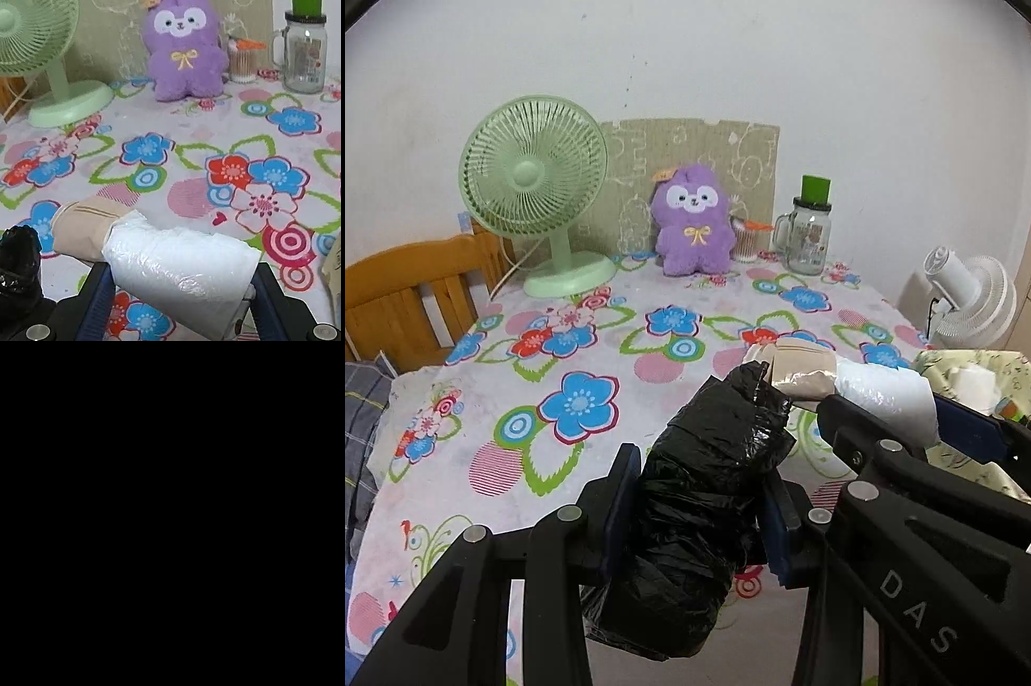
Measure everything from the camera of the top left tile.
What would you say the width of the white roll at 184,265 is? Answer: around 0.032 m
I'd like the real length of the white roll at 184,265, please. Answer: around 0.055 m
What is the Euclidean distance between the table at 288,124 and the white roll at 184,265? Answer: around 0.386 m
